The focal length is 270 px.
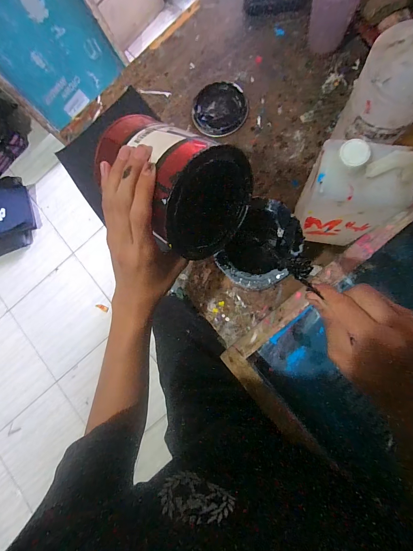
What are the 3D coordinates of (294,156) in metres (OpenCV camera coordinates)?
(0.152, -0.205, 0.473)

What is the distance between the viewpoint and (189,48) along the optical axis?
52.8 cm

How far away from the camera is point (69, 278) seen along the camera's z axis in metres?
1.179

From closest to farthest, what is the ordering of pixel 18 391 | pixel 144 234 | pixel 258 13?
pixel 144 234 → pixel 258 13 → pixel 18 391

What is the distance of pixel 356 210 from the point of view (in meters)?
0.299

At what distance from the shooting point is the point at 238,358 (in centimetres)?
41.2

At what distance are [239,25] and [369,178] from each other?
455 millimetres

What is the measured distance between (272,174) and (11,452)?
4.727 feet

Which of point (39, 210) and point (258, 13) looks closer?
point (258, 13)

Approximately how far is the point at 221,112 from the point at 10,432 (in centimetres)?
140.7

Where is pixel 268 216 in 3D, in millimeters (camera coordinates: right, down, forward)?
(77, -72, 336)

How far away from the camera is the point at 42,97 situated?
1.061m

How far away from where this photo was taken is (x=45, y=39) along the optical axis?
3.182 ft

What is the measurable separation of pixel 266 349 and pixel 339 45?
523mm

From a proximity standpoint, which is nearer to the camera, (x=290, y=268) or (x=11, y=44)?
(x=290, y=268)

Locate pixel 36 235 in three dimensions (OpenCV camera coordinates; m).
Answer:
(-0.756, -0.178, 1.222)

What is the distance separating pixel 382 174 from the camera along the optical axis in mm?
265

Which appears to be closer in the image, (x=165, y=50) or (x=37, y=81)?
(x=165, y=50)

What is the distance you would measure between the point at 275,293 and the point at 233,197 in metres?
0.224

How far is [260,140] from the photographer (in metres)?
0.487

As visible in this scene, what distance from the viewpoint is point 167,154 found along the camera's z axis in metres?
0.236

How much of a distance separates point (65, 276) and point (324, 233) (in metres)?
1.115

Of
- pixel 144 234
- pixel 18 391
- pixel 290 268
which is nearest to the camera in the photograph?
pixel 144 234
